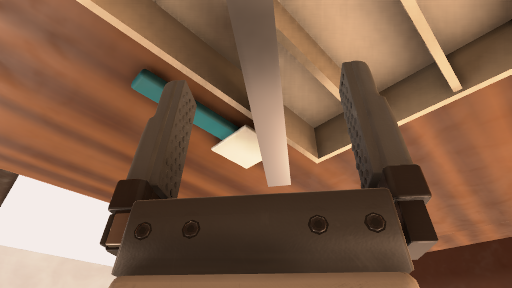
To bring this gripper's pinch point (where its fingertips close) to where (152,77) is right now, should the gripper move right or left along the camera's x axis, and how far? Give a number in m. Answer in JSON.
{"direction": "left", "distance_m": 0.070}

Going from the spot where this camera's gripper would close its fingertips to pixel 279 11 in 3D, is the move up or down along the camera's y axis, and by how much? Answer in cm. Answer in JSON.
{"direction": "up", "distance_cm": 3.6}

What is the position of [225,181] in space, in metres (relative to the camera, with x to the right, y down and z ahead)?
(-0.033, 0.040, 0.294)

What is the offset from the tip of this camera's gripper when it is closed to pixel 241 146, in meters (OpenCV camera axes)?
(-0.015, 0.029, 0.098)

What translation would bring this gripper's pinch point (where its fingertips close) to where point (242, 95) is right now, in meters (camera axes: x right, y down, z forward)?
(-0.011, -0.001, 0.033)

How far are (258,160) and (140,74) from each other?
117 mm

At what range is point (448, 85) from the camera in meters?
0.151

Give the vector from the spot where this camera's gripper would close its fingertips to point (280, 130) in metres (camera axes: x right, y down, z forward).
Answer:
(0.010, 0.020, 0.020)

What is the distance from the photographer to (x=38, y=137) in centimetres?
23.9

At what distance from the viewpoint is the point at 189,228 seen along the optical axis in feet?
0.227

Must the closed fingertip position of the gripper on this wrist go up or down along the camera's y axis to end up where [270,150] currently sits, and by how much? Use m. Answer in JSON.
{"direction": "down", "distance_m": 0.031}

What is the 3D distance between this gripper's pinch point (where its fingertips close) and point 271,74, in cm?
0.9

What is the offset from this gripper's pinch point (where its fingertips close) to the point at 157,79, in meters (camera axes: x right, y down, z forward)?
(-0.068, -0.015, 0.052)

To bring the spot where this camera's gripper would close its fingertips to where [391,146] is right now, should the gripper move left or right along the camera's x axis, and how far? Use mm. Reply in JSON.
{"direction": "right", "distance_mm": 39}

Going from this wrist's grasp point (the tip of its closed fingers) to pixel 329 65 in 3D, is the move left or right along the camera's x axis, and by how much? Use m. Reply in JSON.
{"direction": "right", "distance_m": 0.038}

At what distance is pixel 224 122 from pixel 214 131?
0.012 m

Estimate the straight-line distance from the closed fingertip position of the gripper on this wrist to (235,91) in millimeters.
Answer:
33

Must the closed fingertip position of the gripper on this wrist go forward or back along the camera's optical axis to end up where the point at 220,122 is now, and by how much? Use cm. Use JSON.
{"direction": "forward", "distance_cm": 8.1}

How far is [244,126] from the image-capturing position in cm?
20.7

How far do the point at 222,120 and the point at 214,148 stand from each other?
0.100 ft
